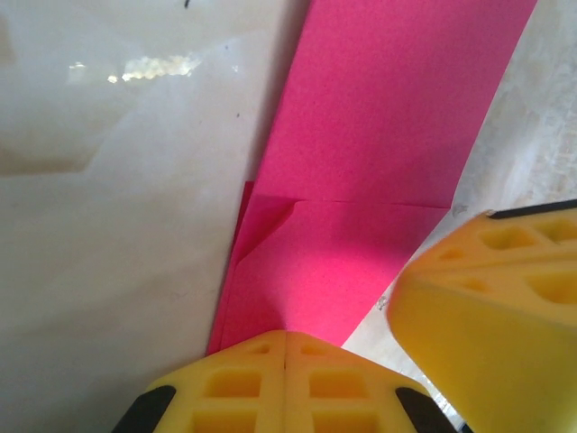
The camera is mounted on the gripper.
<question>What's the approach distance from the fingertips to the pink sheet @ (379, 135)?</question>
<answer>Roughly 2.3 centimetres.</answer>
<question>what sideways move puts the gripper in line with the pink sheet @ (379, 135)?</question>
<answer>2.4 centimetres right, more or less.</answer>
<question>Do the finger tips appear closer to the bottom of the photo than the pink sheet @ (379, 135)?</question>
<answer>Yes.</answer>
